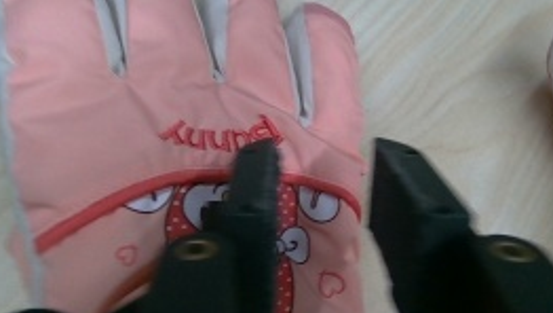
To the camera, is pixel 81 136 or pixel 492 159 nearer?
pixel 81 136

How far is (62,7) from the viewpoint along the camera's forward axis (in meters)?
0.12

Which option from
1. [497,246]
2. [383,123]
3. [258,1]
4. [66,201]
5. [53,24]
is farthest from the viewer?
[383,123]

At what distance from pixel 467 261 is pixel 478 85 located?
0.12m

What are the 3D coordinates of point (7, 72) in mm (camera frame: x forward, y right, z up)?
(109, -64, 20)

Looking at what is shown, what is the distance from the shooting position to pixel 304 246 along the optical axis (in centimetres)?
11.1

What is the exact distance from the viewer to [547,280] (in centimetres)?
6.1

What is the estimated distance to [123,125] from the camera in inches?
4.42

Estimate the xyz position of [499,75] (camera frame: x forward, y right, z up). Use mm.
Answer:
(175, 87, 32)

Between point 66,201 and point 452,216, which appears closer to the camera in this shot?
point 452,216

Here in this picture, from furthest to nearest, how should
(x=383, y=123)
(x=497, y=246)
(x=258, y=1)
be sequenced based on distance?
(x=383, y=123)
(x=258, y=1)
(x=497, y=246)

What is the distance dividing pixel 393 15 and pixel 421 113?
0.143ft

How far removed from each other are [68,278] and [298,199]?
5.5cm

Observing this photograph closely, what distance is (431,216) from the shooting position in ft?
0.24

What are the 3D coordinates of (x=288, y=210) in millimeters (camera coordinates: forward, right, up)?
(114, 3, -13)

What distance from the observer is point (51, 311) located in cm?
6.3

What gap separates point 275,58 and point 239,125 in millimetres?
28

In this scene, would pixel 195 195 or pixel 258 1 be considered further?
pixel 258 1

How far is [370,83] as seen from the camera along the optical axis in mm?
173

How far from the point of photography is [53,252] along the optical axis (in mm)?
95

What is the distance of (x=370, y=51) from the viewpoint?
17.8 centimetres

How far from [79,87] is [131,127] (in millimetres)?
17
